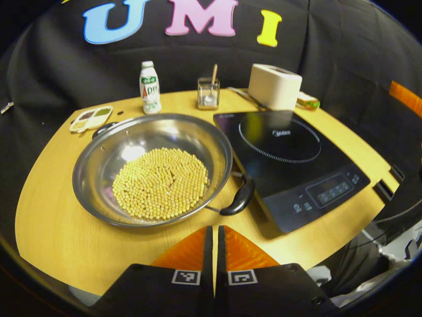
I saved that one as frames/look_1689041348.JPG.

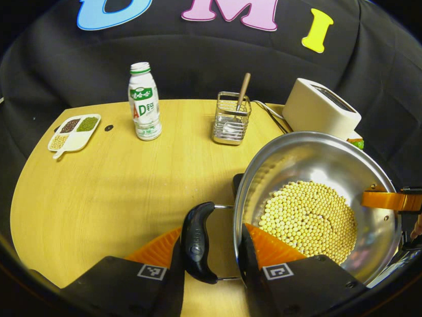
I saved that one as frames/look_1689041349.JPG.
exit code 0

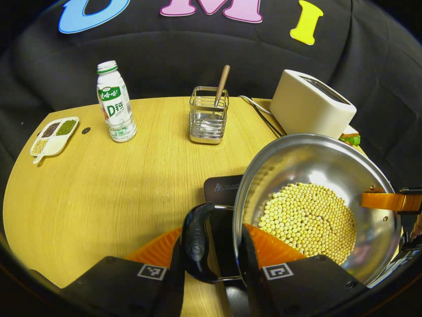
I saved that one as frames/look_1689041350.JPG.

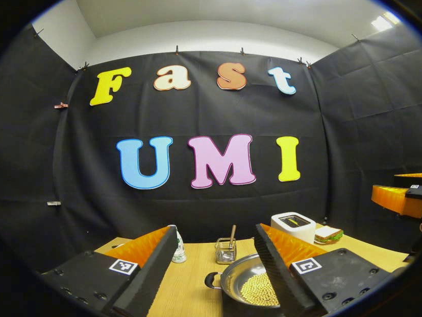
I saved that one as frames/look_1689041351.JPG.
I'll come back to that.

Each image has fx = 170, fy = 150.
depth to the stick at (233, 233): 61 cm
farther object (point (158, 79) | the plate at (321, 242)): Point (158, 79)
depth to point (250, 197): 91 cm
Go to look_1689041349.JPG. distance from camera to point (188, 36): 42 cm
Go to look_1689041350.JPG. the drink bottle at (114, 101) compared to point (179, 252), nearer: Point (179, 252)
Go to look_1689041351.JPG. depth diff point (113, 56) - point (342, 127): 17 cm
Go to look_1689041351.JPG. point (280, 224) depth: 53 cm
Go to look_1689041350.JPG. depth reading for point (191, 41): 43 cm
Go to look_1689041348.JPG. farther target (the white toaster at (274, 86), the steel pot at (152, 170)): The white toaster
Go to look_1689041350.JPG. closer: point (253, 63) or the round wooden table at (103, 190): The round wooden table at (103, 190)
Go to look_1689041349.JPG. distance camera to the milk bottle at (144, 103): 30 cm
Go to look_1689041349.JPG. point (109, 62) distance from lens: 41 cm
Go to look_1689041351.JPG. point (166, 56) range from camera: 97 cm
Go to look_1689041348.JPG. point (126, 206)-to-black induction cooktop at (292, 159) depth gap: 6 cm
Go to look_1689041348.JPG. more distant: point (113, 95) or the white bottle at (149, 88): Point (113, 95)
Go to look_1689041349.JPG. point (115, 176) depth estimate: 30 cm
